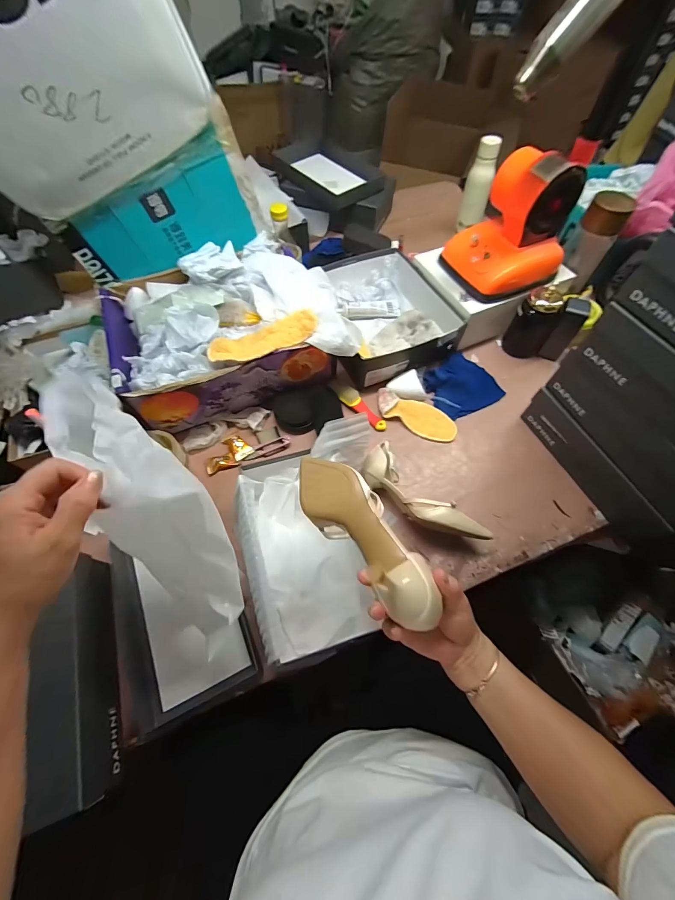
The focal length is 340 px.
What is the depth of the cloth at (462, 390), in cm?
74.8
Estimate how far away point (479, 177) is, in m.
0.880
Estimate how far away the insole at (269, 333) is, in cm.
62.2
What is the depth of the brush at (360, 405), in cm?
72.2
